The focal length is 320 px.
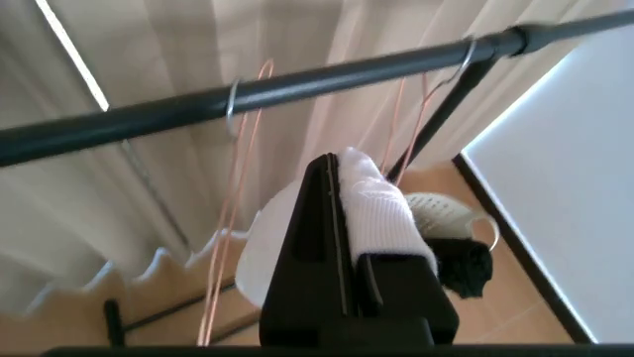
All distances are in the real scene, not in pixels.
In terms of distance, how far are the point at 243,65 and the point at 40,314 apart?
121.7cm

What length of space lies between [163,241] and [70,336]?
1.704ft

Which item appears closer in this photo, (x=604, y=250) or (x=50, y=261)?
(x=50, y=261)

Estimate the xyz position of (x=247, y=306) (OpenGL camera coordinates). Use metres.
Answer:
(-0.259, -0.505, -1.264)

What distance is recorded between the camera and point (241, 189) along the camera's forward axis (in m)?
1.01

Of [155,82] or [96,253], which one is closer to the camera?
[155,82]

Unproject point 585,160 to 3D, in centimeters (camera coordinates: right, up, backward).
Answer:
(100.2, 5.9, -119.6)

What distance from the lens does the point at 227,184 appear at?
0.99 m

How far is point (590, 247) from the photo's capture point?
1264 mm

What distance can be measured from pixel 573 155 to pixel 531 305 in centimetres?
71.7

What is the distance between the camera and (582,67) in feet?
3.69

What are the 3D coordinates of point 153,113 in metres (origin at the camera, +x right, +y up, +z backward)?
(-0.093, 0.036, -0.189)

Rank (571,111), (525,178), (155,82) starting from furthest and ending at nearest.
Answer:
(525,178), (571,111), (155,82)

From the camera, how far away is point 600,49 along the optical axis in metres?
1.06

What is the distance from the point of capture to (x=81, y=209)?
0.78 m

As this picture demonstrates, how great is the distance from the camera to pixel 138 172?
696mm

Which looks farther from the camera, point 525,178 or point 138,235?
point 525,178

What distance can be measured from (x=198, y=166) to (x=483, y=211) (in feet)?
4.78

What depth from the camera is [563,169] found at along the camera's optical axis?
128.1cm

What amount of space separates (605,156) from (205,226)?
56.76 inches

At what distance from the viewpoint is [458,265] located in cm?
111.3

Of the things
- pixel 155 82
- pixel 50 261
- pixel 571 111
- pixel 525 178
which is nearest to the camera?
pixel 155 82

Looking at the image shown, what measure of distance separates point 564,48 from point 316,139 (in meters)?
0.91
